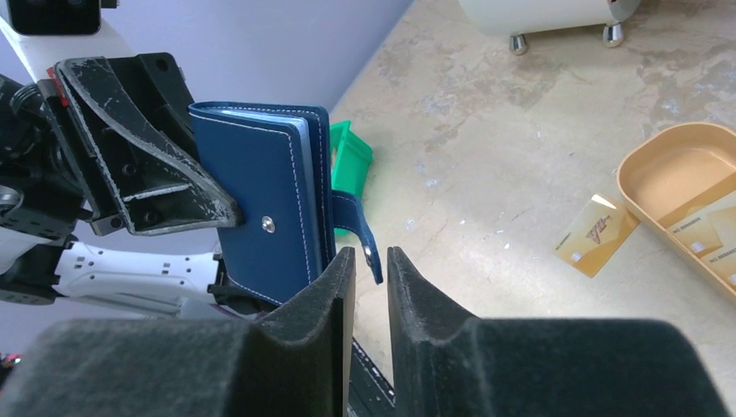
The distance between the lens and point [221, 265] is 52.5 centimetres.
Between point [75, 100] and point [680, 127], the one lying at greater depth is point [680, 127].
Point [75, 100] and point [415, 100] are 53.3 centimetres apart.
